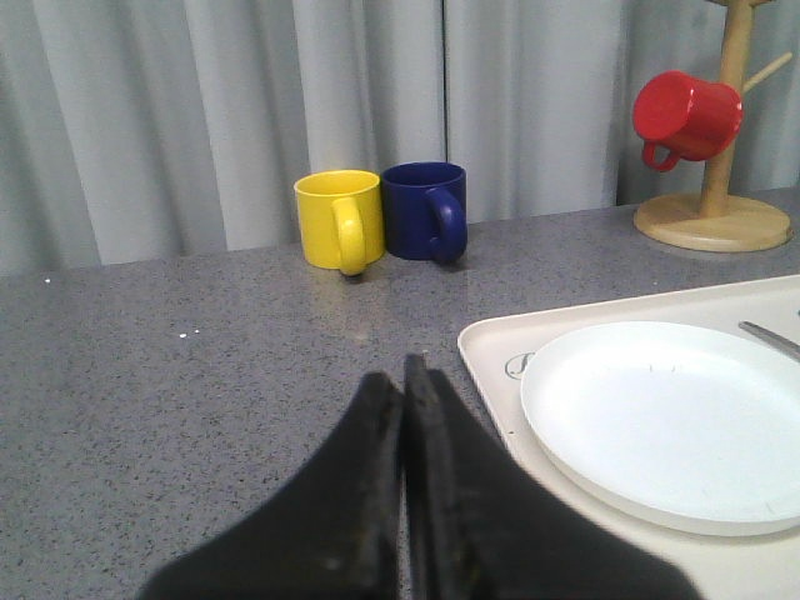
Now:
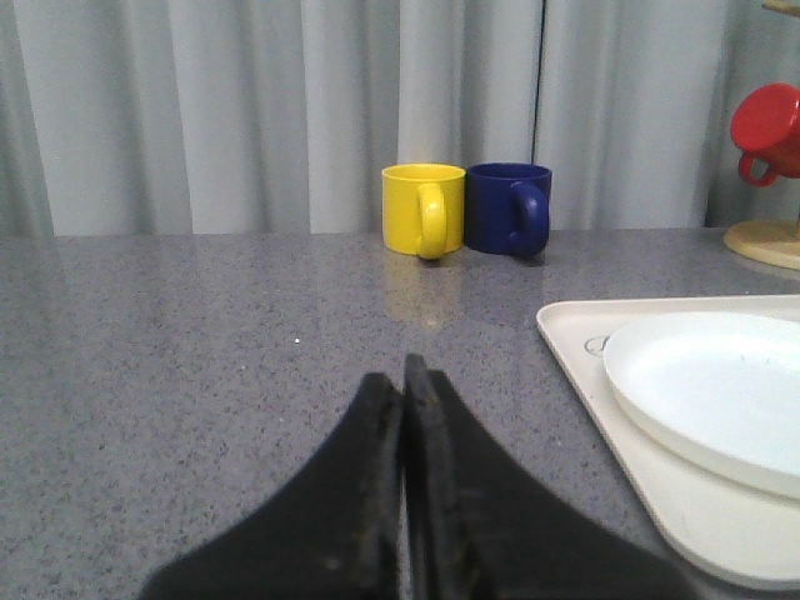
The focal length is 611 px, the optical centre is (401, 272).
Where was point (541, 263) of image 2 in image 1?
[463, 266]
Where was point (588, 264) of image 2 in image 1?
[507, 263]
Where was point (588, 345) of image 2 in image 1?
[508, 367]
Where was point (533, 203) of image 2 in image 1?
[448, 210]
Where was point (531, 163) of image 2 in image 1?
[445, 159]
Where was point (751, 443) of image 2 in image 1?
[659, 471]
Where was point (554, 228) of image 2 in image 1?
[474, 221]
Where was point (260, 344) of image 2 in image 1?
[181, 405]
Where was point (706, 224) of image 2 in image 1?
[618, 202]
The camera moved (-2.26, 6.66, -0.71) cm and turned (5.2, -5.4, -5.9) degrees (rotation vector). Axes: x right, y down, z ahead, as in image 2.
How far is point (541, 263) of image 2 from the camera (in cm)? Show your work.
In image 1: (463, 266)
Lens distortion: small
Corrected for the turn = (463, 266) rotated by (-5.2, 5.4, 5.9) degrees = (520, 331)
Disparity in y = 331 − 263 = 68 px
Pixels from centre = 331 − 272 = 59 px
Depth = (focal length × move down − pixels from centre × move ahead) ÷ disparity = (611 × 6.66 − 59 × (-0.71)) ÷ 68 = (4069.26 − (-41.89)) ÷ 68 = 4111.15 ÷ 68 = 60.5 cm
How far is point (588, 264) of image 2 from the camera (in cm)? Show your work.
In image 1: (507, 263)
Lens distortion: small
Corrected for the turn = (507, 263) rotated by (-5.2, 5.4, 5.9) degrees = (565, 333)
Disparity in y = 333 − 264 = 69 px
Pixels from centre = 333 − 272 = 61 px
Depth = (focal length × move down − pixels from centre × move ahead) ÷ disparity = (611 × 6.66 − 61 × (-0.71)) ÷ 69 = (4069.26 − (-43.31)) ÷ 69 = 4112.57 ÷ 69 = 59.6 cm
